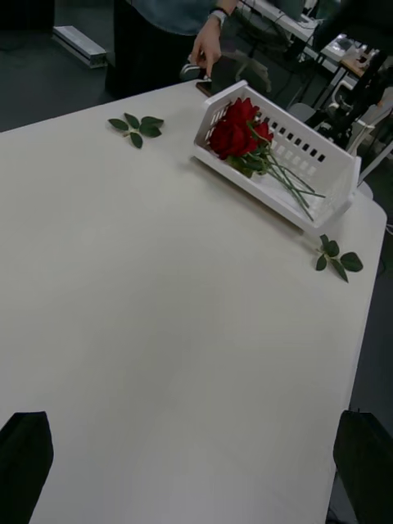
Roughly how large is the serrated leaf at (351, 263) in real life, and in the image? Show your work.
Real span ≈ 4.7 cm
Edge pixels: (345, 253), (356, 271)
Span in the image = sqrt((356 - 345)^2 + (271 - 253)^2) = 21 px
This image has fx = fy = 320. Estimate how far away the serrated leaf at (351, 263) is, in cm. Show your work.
Depth = focal length * real span / span in the image = 320 * 4.7 / 21 = 71.6 cm
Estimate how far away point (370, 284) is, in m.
0.703
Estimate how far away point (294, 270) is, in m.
0.633
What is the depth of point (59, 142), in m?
0.596
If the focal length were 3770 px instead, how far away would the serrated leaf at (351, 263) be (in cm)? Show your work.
Depth = focal length * real span / span in the image = 3770 * 4.7 / 21 = 843.8 cm
